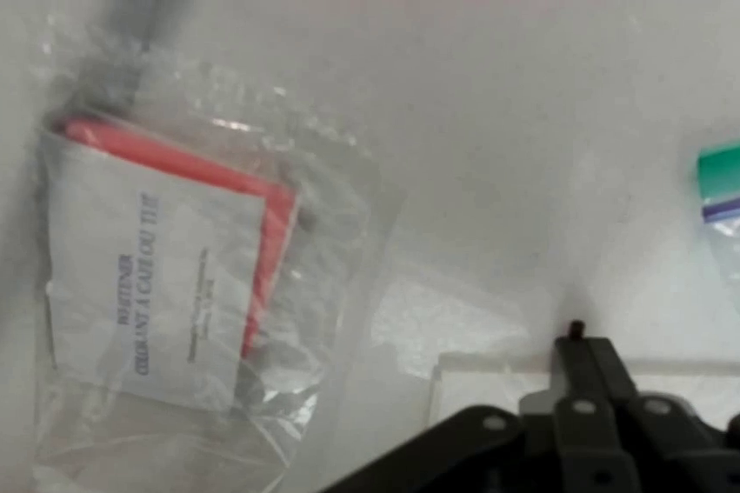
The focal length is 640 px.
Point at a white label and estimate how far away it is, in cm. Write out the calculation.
Location: (154, 233)
Opposite edges: (51, 260), (250, 294)
Apparent span = √((250 - 51)² + (294 - 260)²) = 202 px
Physical span ≈ 4.2 cm
Depth = focal length · physical span / apparent span = 640 · 4.2 / 202 = 13.3 cm
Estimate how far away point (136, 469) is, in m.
0.175
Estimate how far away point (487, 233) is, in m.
0.151
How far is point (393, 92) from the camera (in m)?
0.130
